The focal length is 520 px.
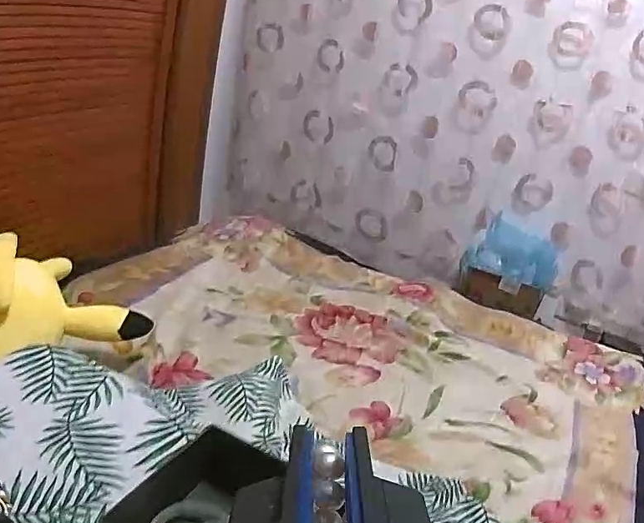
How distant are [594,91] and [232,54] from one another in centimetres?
160.1

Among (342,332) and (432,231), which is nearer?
(342,332)

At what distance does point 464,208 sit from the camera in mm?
2058

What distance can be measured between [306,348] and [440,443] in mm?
374

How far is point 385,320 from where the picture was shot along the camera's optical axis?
1.290 meters

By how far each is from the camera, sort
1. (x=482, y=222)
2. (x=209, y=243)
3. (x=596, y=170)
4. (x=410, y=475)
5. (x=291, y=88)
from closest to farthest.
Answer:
(x=410, y=475), (x=209, y=243), (x=596, y=170), (x=482, y=222), (x=291, y=88)

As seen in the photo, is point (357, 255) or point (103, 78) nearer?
point (103, 78)

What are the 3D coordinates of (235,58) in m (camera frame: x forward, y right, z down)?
(2.295, -0.410, -0.971)

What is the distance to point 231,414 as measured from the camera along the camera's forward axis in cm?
75.2

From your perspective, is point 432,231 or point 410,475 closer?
point 410,475

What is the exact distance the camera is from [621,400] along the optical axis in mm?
1095

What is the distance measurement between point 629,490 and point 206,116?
227.4 cm

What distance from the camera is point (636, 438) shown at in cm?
96.3

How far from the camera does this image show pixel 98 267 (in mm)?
1197

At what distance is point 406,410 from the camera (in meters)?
0.963

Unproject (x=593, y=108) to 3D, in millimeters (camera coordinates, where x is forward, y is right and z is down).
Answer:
(1729, 1034, -618)

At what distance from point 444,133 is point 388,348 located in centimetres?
114.9

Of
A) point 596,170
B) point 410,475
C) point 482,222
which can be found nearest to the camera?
point 410,475

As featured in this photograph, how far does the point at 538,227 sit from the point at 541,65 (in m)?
0.654

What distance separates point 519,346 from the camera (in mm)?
1262

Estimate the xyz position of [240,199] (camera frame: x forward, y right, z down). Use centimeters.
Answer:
(249.7, -39.6, -30.6)

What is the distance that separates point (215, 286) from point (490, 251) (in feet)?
3.892

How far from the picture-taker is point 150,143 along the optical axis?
54.55 inches
